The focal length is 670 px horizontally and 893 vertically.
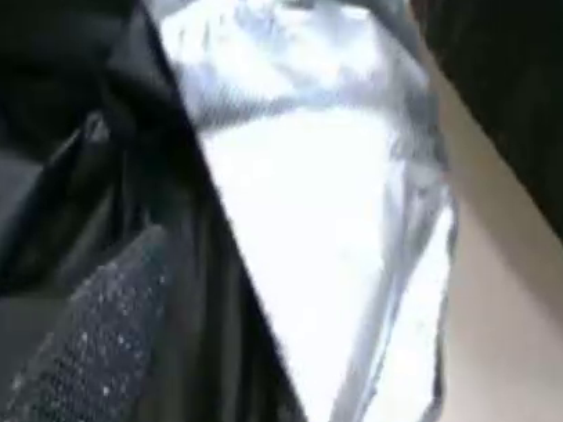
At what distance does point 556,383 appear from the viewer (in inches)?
18.17

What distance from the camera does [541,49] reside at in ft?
1.285

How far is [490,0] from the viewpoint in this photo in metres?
0.418

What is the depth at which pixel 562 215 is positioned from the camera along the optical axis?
39.1cm

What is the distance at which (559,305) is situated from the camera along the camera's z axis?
455 millimetres

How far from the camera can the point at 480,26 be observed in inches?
16.67

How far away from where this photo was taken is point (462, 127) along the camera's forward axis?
49.7 centimetres
